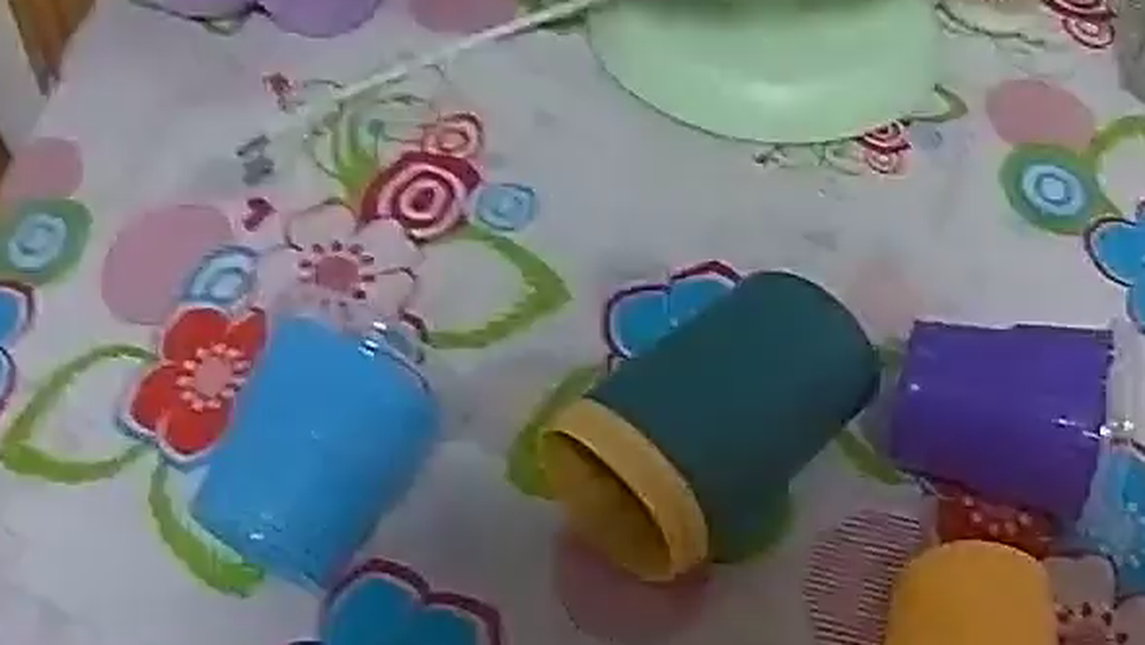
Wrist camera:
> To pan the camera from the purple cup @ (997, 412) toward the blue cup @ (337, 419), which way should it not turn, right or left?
Right
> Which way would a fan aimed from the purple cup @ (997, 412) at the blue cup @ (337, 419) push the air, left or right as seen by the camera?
Left
